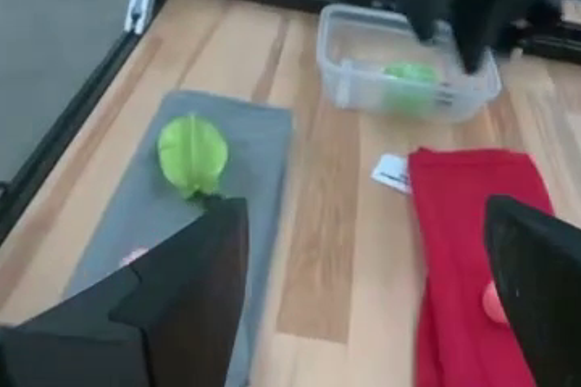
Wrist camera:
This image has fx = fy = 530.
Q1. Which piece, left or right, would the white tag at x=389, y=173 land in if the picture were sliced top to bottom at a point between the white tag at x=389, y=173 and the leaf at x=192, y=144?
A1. Right

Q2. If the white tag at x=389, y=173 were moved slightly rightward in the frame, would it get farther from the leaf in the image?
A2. Yes

